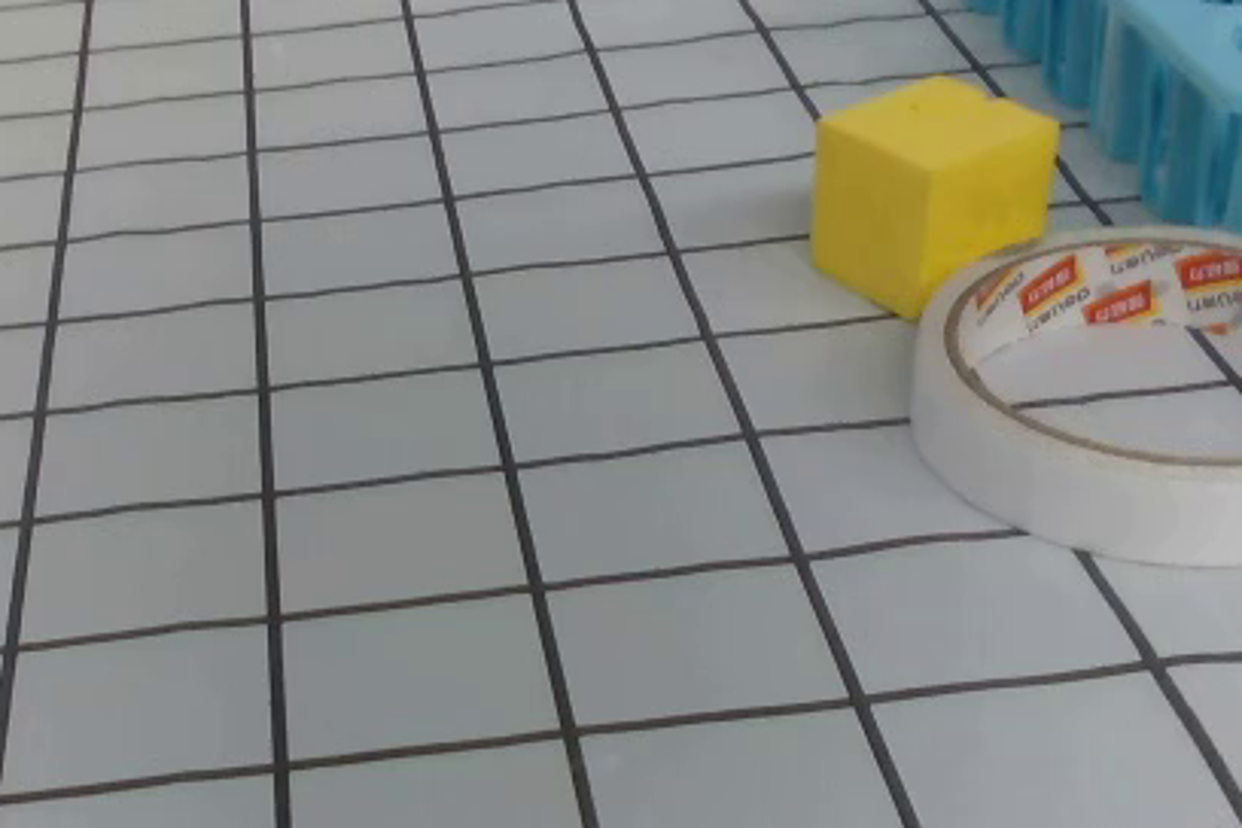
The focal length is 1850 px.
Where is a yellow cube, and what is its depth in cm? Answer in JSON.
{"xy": [933, 171], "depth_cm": 38.7}
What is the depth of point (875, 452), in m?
0.375
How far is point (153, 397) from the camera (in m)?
0.415
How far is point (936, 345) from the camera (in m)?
0.370
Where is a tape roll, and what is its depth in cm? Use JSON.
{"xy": [1066, 488], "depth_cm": 34.0}
